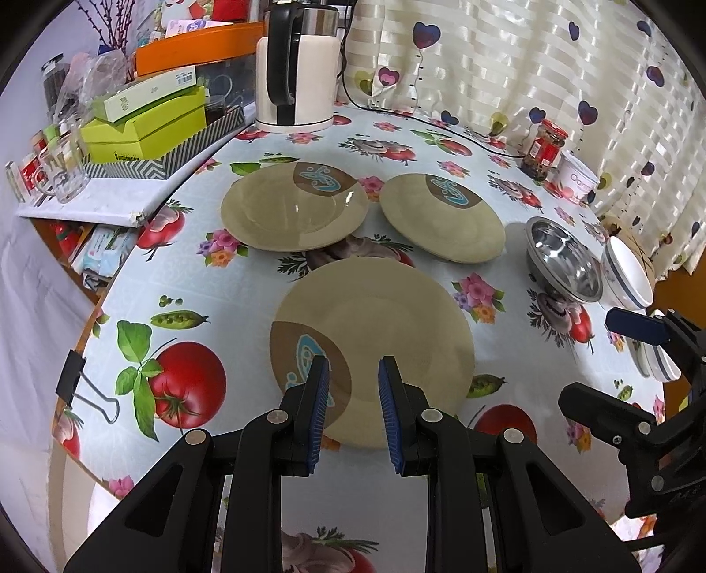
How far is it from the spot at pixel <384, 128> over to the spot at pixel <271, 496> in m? 0.547 metres.
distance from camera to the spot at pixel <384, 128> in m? 0.446 metres.
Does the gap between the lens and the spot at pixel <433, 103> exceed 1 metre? No.
